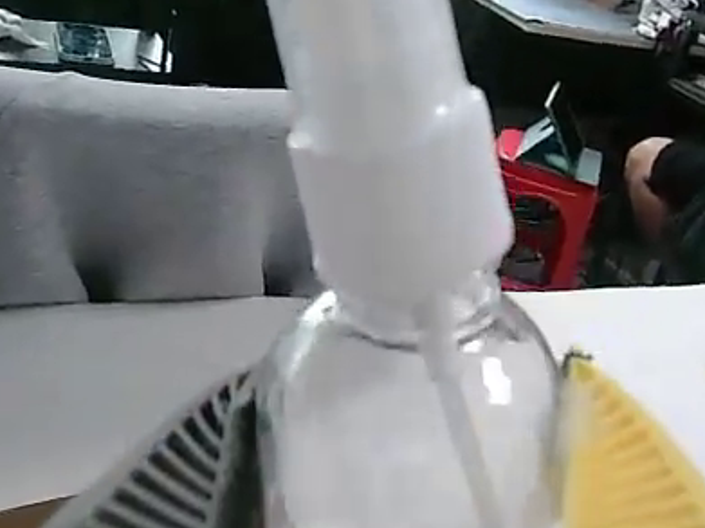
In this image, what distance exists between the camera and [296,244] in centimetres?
61.9

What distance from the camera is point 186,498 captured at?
0.10 m

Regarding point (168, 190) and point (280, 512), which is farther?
point (168, 190)

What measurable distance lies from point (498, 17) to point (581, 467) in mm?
2382

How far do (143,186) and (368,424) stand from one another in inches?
18.42

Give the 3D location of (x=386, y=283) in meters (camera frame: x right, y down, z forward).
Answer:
(0.004, 0.002, 0.101)

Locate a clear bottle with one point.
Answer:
(399, 496)

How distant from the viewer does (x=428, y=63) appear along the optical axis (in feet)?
0.30

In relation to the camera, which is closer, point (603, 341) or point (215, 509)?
point (215, 509)

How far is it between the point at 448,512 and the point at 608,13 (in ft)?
8.23

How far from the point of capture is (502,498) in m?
0.11

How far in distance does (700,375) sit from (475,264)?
620 millimetres

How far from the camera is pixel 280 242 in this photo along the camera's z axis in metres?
0.62

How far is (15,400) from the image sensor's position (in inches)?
19.64

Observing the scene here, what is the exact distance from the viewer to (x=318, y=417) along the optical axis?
11.0cm

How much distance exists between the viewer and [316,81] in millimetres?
94

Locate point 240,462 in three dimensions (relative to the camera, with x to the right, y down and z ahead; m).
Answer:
(-0.014, 0.026, 0.108)
